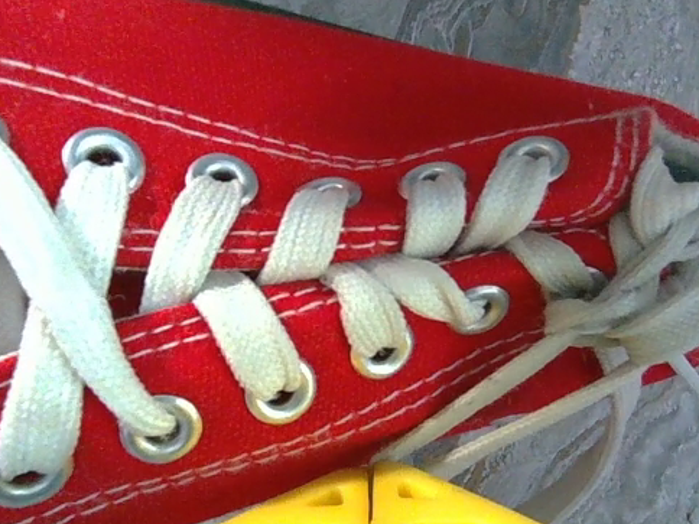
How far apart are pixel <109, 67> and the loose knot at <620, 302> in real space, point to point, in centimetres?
7.7 cm
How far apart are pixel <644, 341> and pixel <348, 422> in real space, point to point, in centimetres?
4.4 cm
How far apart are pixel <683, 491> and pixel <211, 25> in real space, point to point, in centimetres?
21.2 cm
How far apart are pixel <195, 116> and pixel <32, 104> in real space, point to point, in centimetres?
1.9 cm
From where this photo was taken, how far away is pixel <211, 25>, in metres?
0.078 m
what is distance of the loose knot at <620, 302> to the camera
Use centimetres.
8.1 cm
